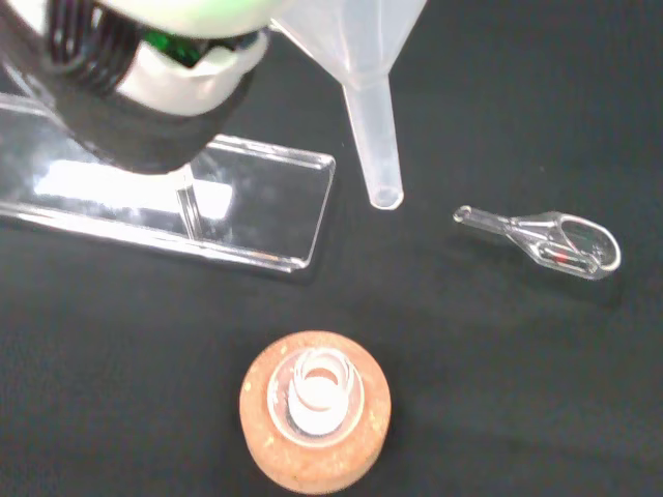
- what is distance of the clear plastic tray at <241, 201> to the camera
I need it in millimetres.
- 433 millimeters.
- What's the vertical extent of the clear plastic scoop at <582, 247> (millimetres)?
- 26 millimeters.
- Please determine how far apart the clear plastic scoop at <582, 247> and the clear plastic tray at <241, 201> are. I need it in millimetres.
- 227 millimeters.
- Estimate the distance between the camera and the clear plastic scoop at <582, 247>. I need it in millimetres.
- 412 millimeters.
